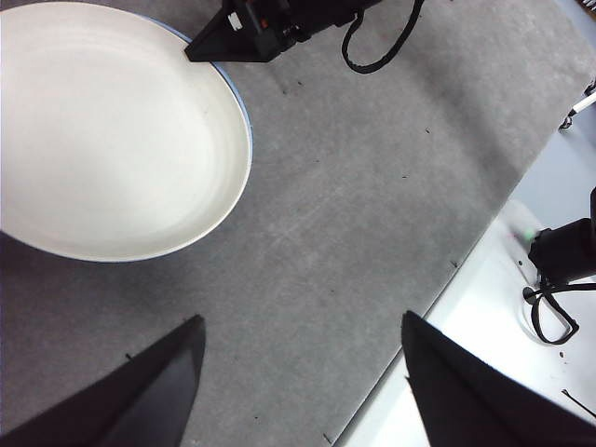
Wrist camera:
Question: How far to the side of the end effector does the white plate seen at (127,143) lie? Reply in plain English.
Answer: My estimate is 126 mm to the left.

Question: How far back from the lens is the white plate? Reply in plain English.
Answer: The depth is 299 mm.

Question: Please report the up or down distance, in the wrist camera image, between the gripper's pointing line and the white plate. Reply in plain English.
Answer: Around 19 mm up, I think.

